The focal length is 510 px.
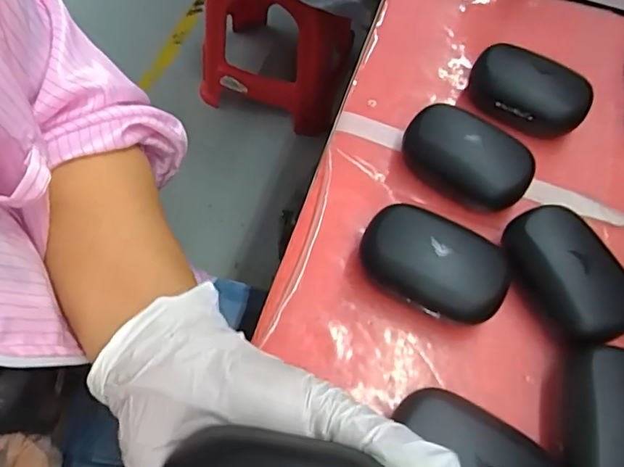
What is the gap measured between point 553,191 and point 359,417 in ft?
0.819

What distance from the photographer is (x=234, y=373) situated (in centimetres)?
19.8

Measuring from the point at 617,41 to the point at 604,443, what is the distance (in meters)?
0.341

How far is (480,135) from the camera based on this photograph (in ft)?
1.095

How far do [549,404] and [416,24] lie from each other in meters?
0.318

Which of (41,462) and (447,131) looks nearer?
(41,462)

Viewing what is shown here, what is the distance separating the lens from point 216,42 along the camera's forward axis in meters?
1.224

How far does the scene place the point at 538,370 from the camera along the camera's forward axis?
29.6 centimetres

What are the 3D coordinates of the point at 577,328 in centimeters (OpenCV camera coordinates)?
(14.9, 5.4, 28.9)

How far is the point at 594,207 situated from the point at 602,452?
0.171 meters

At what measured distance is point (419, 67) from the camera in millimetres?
415

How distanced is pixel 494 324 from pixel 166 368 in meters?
0.195

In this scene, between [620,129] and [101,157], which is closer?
[101,157]

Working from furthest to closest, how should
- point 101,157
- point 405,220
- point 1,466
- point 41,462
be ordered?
point 405,220
point 101,157
point 41,462
point 1,466

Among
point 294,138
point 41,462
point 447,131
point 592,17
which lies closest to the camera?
point 41,462

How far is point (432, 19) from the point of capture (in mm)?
445

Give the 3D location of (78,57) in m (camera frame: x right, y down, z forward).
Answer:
(-0.121, -0.091, 0.266)

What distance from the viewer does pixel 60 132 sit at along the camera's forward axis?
0.262 m

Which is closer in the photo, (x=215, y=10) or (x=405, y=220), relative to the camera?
(x=405, y=220)

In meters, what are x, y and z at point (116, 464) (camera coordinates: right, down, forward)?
(-0.117, 0.138, 0.308)

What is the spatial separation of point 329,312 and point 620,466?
161mm

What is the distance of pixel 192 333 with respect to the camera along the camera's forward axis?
0.213 m

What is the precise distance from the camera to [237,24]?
160.8 cm
